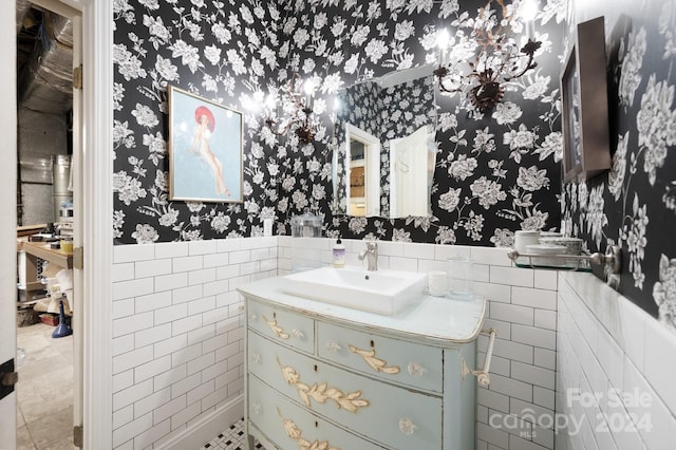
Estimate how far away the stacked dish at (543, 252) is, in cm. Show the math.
Edges: (526, 252), (566, 252)
Actual size ≈ 10.5 cm
Apparent size = 566 - 526 = 40 px
Focal length ≈ 270 px
Depth = focal length · actual size / apparent size = 270 · 10.5 / 40 = 70.9 cm
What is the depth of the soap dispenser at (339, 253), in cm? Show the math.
Edges: (339, 235), (339, 267)
Actual size ≈ 21.3 cm
Apparent size = 267 - 235 = 32 px
Depth = focal length · actual size / apparent size = 270 · 21.3 / 32 = 179.7 cm
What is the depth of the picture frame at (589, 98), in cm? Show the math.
Edges: (582, 21), (587, 179)
Actual size ≈ 35.4 cm
Apparent size = √((587 - 582)² + (179 - 21)²) = 158 px
Depth = focal length · actual size / apparent size = 270 · 35.4 / 158 = 60.5 cm
